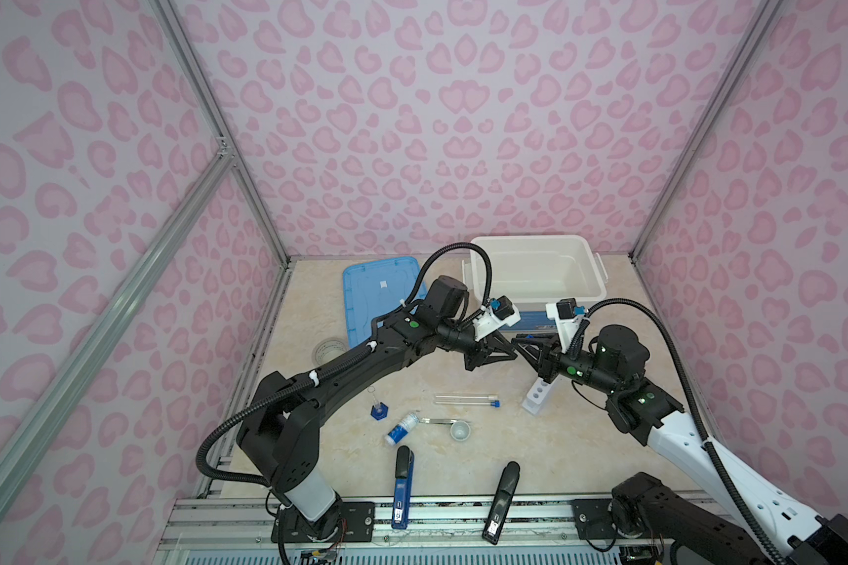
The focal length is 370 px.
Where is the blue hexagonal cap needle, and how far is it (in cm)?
(378, 411), 88.9 cm
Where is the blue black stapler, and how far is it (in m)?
(404, 472), 0.767 m
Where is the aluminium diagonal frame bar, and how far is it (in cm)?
(210, 182), 84.0 cm
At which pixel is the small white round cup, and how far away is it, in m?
(460, 430), 0.855 m
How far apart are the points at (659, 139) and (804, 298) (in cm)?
49.8
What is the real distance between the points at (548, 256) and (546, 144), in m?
0.305
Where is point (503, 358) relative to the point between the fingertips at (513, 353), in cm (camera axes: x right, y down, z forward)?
-2.3, 0.7, -1.2
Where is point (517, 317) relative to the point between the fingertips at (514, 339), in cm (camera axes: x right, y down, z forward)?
-0.6, -4.8, -6.4
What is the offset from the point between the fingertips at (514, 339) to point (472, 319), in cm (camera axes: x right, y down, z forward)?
-9.0, -4.6, -8.3
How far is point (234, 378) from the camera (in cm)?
99.7
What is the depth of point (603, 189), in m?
1.080
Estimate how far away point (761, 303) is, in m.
0.799
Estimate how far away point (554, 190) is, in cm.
107.8
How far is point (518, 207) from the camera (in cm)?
113.0
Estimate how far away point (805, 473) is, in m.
0.706
